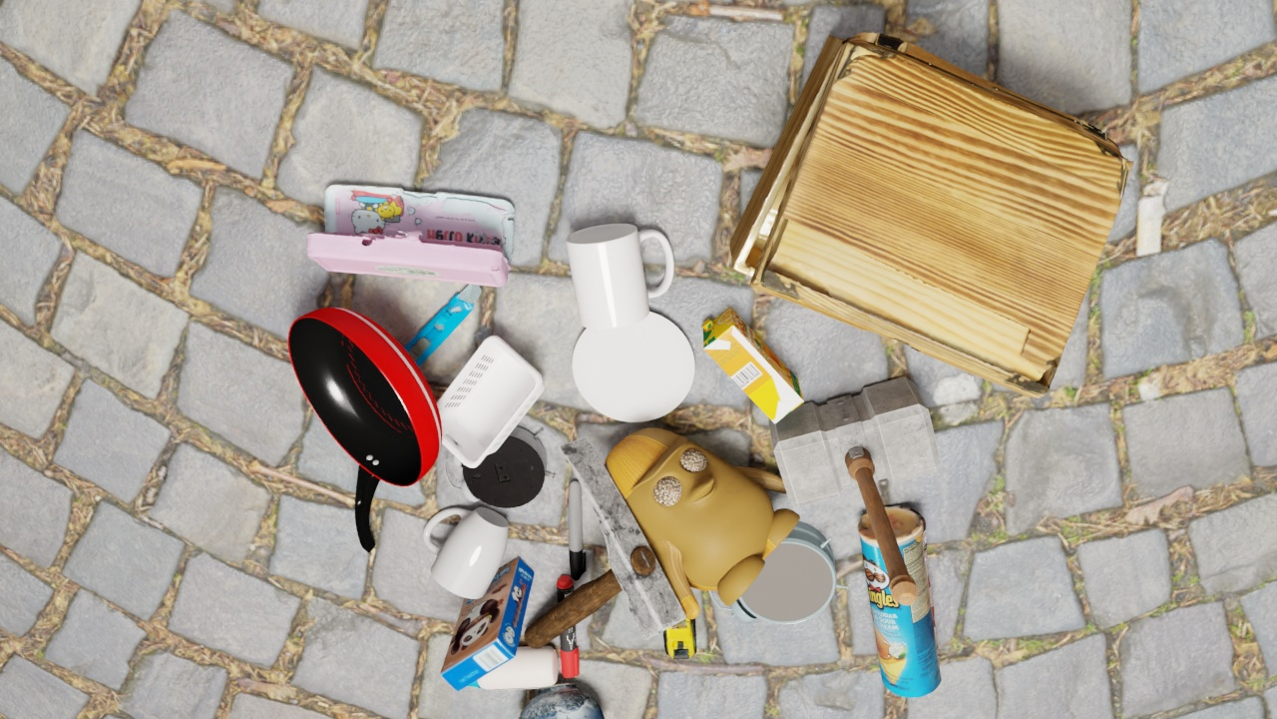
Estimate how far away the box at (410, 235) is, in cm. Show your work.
Edges: (311, 233), (511, 252)
Real size across the view ≈ 20.8 cm
Size in the image = √((511 − 311)² + (252 − 233)²) = 201 px
Focal length ≈ 920 px
Distance from the camera = focal length × real size ÷ size in the image = 920 × 20.8 ÷ 201 = 95.2 cm
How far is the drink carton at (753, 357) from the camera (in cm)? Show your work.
Edges: (708, 318), (793, 410)
Real size across the view ≈ 13.4 cm
Size in the image = √((793 − 708)² + (410 − 318)²) = 125 px
Distance from the camera = focal length × real size ÷ size in the image = 920 × 13.4 ÷ 125 = 98.6 cm
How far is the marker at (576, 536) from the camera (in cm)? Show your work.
Edges: (574, 478), (578, 579)
Real size across the view ≈ 12.1 cm
Size in the image = √((578 − 574)² + (579 − 478)²) = 101 px
Distance from the camera = focal length × real size ÷ size in the image = 920 × 12.1 ÷ 101 = 110.2 cm
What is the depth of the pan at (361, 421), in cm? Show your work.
Edges: (290, 327), (375, 544)
Real size across the view ≈ 25.9 cm
Size in the image = √((375 − 290)² + (544 − 327)²) = 233 px
Distance from the camera = focal length × real size ÷ size in the image = 920 × 25.9 ÷ 233 = 102.3 cm
